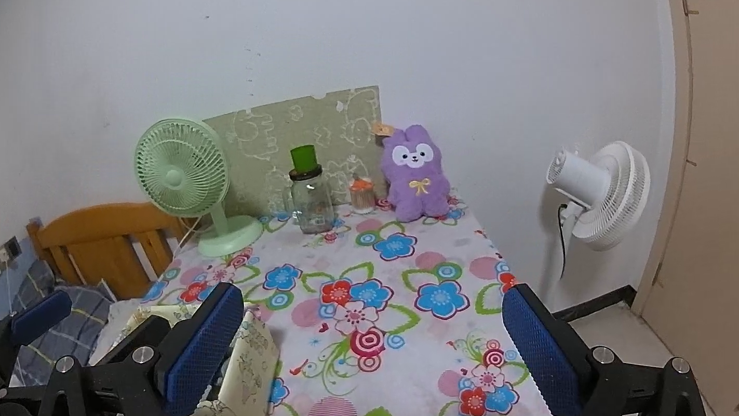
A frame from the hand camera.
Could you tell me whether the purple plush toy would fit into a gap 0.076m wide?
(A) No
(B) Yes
A
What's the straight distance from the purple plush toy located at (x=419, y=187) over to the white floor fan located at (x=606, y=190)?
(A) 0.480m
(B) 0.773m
A
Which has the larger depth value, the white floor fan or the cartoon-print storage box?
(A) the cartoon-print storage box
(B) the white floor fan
B
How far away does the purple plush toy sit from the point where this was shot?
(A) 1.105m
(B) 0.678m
B
